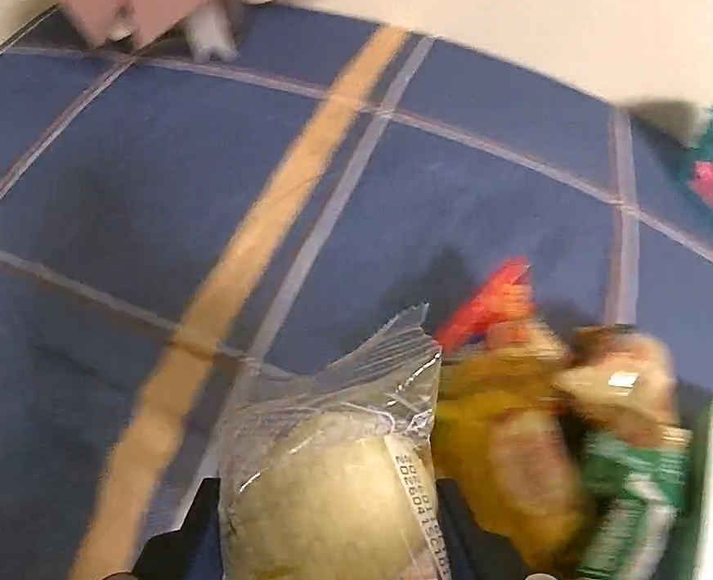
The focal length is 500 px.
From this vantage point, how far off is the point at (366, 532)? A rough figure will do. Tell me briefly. The depth is 3 in.
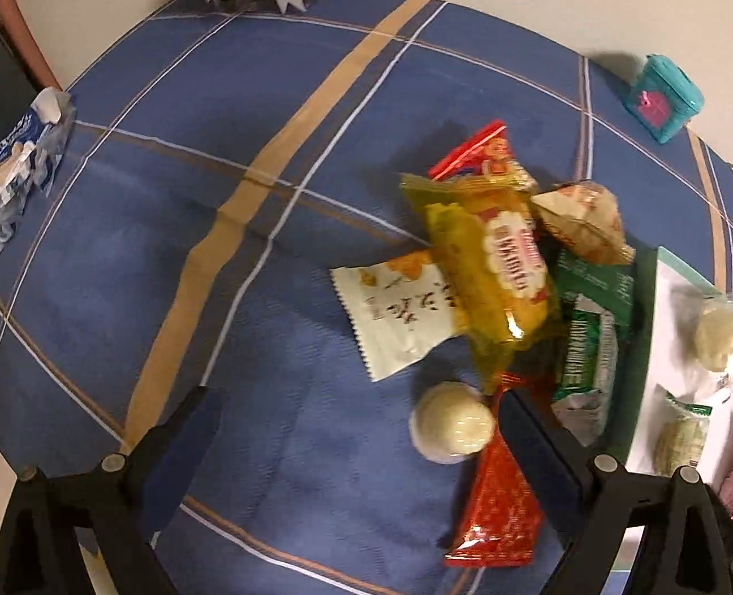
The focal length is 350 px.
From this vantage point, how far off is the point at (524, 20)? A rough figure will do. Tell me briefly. The depth is 12 in.
